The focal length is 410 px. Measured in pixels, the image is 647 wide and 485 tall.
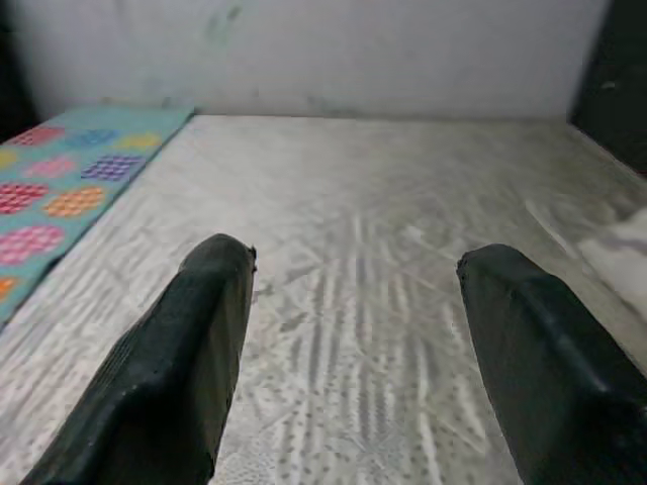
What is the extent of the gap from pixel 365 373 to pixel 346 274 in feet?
0.64

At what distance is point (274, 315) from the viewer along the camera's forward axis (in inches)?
24.02

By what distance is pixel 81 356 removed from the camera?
55.2 cm

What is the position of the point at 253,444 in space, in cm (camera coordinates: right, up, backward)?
(-7.6, -22.5, -45.5)

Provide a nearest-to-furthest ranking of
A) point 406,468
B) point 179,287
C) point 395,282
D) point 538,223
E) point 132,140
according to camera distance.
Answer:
1. point 179,287
2. point 406,468
3. point 395,282
4. point 538,223
5. point 132,140

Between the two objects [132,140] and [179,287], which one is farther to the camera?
[132,140]

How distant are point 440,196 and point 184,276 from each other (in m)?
0.87

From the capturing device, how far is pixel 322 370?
533mm

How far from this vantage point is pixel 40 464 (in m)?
0.05

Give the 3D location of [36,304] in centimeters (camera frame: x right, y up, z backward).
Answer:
(-43.6, -9.9, -63.2)

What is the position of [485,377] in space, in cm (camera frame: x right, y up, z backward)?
(3.7, -3.1, -9.4)

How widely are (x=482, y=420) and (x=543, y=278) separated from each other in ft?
1.54

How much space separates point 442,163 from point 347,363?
65.8cm

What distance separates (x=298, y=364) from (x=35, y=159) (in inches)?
36.20

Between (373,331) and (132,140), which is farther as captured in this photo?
(132,140)

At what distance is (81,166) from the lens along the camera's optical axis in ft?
3.29

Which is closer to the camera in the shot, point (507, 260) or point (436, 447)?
point (507, 260)

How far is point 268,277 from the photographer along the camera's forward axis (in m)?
0.68

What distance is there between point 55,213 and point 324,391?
679 millimetres

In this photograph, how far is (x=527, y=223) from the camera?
0.81 metres

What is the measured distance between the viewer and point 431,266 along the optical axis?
70.7 centimetres

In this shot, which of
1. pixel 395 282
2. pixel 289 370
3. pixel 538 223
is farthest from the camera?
pixel 538 223

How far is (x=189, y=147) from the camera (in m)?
1.11
